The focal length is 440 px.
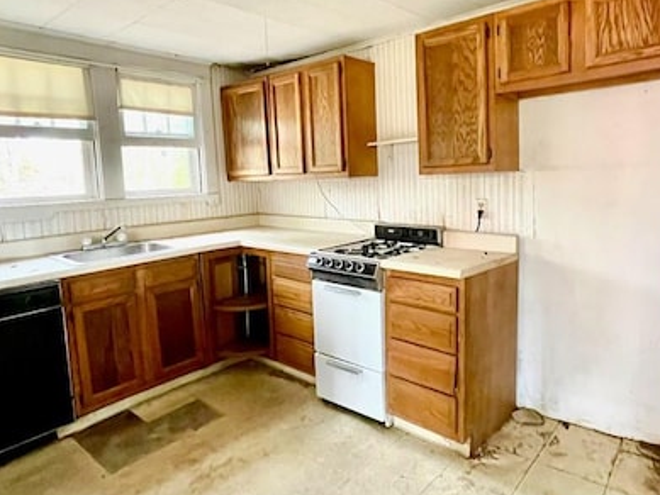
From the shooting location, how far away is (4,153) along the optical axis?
3.07 meters

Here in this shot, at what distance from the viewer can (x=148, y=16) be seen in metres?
2.74

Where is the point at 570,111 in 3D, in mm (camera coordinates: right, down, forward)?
(1356, -767, 2257)

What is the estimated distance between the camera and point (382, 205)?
11.0 ft

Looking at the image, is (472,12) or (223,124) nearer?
(472,12)

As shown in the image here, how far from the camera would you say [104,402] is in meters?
2.98

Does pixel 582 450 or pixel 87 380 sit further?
pixel 87 380

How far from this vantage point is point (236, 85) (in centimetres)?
382

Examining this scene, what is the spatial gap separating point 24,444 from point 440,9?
3452 mm

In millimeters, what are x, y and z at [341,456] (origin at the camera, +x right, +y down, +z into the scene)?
(89, 1120, 2486)

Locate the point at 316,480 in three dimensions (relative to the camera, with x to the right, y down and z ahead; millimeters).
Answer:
(-44, 1151, 2319)

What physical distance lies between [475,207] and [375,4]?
1399 mm

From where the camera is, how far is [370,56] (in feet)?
10.5

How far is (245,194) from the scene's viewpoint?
4.36m

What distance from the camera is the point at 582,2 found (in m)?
1.85

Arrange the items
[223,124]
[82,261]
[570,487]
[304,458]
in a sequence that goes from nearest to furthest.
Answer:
1. [570,487]
2. [304,458]
3. [82,261]
4. [223,124]

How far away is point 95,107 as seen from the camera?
3.37 meters

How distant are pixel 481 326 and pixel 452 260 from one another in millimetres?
391

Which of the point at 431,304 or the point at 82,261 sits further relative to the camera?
the point at 82,261

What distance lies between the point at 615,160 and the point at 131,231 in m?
3.41

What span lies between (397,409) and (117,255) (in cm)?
230

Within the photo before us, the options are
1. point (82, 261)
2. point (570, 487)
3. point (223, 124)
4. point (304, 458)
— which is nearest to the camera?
point (570, 487)

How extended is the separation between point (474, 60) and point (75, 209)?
2.92 m
